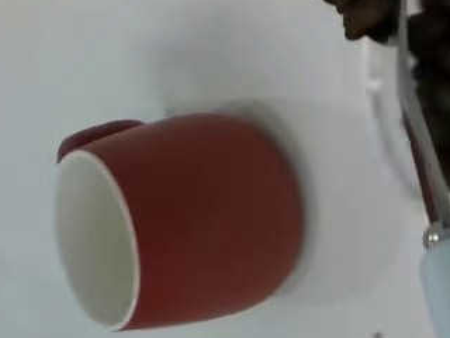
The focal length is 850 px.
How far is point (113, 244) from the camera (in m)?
0.385
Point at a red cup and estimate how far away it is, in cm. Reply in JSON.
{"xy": [183, 218], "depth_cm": 33.7}
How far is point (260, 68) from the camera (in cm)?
37.8
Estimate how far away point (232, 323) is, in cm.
44.2
